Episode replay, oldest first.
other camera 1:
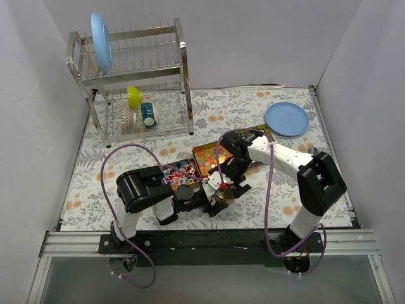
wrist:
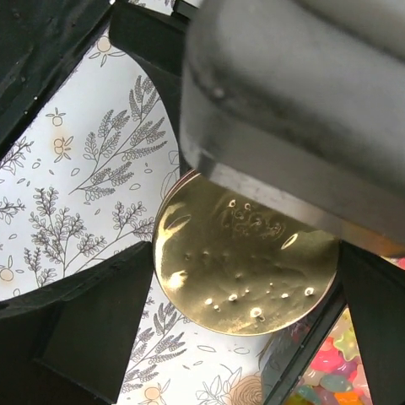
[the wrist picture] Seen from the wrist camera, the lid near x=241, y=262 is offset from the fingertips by 0.2 centimetres to the left.
